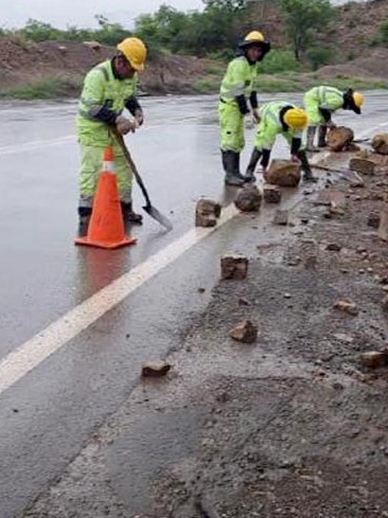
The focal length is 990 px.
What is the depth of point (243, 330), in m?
4.92
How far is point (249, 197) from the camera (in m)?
8.88
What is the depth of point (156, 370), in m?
4.43
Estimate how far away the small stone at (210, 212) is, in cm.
820.3
